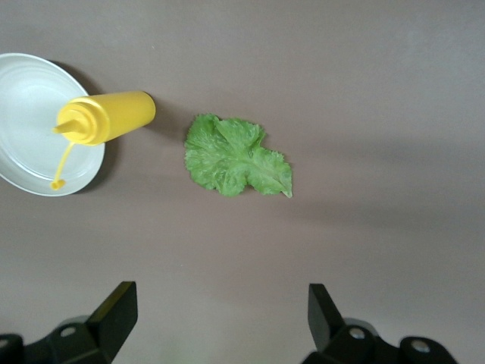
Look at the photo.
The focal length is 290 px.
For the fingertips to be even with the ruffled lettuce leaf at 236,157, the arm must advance 25.9 centimetres.
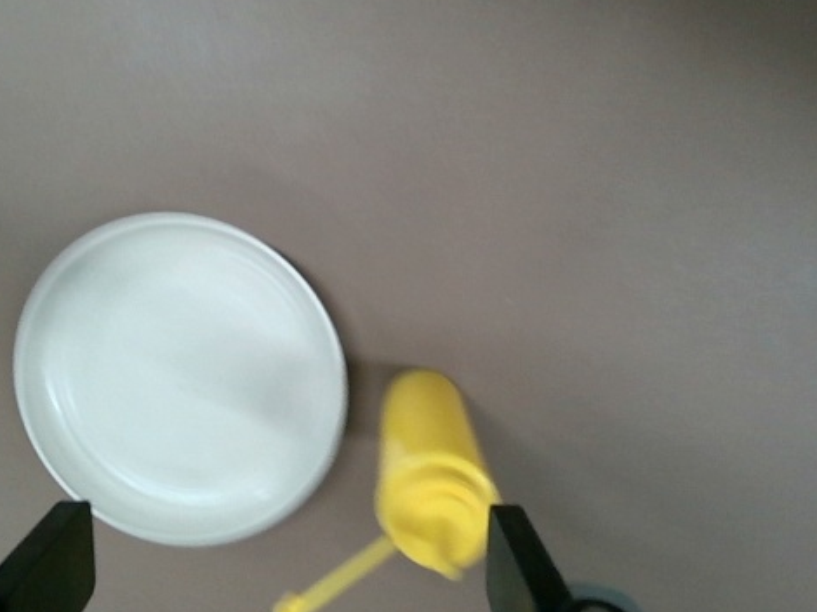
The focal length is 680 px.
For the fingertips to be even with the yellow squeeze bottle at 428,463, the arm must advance 10.5 centimetres.
